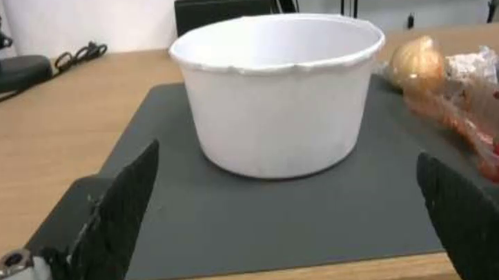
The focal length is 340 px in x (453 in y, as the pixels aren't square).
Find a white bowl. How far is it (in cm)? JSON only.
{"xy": [278, 92], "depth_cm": 28.7}
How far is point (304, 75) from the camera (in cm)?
28.1
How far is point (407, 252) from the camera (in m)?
0.251
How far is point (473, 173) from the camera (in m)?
0.321
